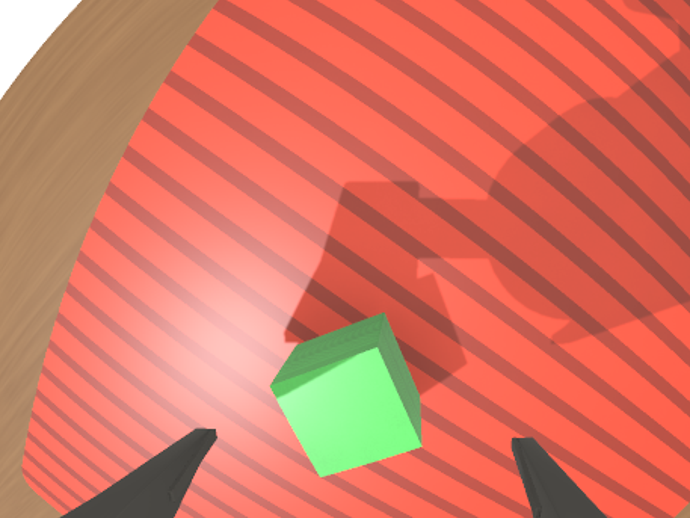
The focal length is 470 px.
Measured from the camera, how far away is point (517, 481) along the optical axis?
0.195 meters

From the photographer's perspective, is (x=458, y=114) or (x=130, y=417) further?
(x=130, y=417)

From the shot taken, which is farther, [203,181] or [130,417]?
[130,417]

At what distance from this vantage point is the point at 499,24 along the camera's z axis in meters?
0.163

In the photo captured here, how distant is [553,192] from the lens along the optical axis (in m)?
0.171

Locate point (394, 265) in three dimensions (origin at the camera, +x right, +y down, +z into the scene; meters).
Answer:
(0.020, 0.002, 0.185)

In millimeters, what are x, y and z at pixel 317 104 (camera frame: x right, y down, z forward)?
(-12, -61, 179)

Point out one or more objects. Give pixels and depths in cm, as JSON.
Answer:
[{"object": "cube", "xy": [351, 397], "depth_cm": 15.4}]

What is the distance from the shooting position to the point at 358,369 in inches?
5.96

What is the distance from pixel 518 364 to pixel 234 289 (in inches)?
4.96

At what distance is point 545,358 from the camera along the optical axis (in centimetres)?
18.3

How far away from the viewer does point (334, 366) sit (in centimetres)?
15.2

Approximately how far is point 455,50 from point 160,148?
0.128 m

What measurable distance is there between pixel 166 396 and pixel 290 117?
142 millimetres

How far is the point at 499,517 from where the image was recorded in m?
0.199

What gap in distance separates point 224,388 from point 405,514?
0.108 m

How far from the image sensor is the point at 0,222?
211mm
